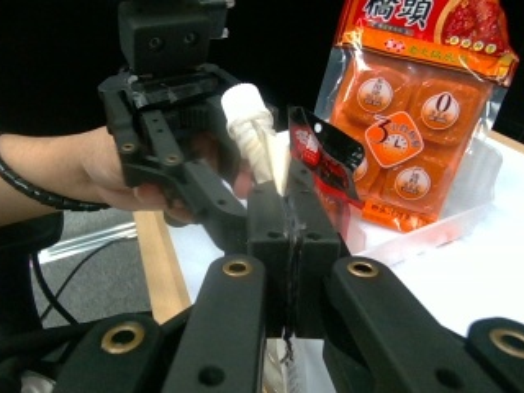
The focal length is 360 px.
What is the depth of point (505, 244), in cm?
37.6
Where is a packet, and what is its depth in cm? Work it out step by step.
Location: (423, 61)
Edges: (324, 81), (490, 127)
Size in the image = √((490 − 324)² + (127 − 81)²) = 172 px
Physical size ≈ 17.8 cm
Depth = focal length × physical size ÷ size in the image = 360 × 17.8 ÷ 172 = 37.3 cm
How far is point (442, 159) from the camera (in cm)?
37.9
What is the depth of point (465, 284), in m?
0.34
